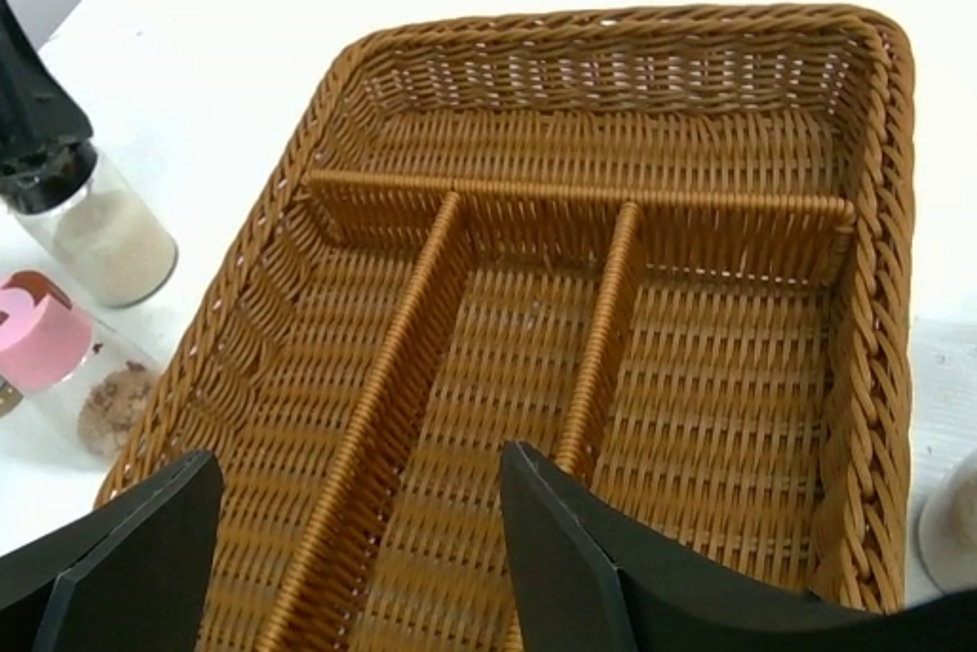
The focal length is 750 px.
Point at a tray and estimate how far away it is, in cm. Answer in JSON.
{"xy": [856, 531], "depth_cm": 23.1}
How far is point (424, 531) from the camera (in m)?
0.329
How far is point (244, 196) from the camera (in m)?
0.499
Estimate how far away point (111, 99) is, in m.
0.618
